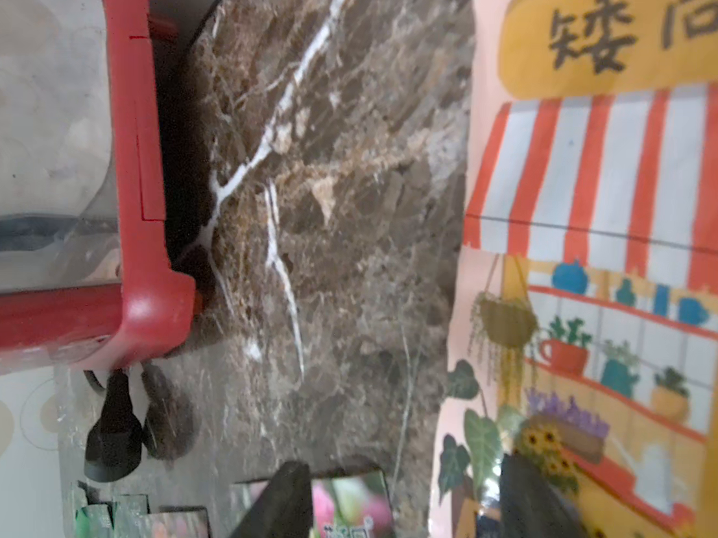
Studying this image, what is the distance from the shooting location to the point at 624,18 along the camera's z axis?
7.0 centimetres

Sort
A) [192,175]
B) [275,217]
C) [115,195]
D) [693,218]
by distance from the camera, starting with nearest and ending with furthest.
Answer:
[693,218], [275,217], [115,195], [192,175]

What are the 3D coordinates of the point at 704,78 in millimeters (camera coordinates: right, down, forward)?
(54, -28, 61)

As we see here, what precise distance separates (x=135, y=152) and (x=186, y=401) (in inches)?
5.23

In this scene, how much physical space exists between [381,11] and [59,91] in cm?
15.2

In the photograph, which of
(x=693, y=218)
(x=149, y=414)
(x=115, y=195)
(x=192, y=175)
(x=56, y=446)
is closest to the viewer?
(x=693, y=218)

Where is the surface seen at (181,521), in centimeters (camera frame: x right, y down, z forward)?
(-10.1, 13.5, 27.7)

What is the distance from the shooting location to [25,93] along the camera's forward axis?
0.615 ft

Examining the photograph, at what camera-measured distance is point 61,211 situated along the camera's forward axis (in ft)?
0.623

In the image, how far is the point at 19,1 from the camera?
0.192 m

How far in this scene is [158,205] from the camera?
0.203 meters

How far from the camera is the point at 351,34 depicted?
0.132 meters

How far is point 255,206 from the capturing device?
0.617 ft

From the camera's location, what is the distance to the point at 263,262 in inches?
7.31

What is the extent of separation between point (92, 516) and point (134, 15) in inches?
18.08

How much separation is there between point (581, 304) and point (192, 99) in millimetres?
222

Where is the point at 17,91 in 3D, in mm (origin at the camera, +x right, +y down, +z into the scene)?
(-137, -68, 186)

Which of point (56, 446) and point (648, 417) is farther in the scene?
point (56, 446)

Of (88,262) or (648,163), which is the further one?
(88,262)

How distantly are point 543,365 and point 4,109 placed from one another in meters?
0.215

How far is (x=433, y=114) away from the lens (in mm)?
109

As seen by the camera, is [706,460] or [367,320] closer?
[706,460]

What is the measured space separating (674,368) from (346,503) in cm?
11.0
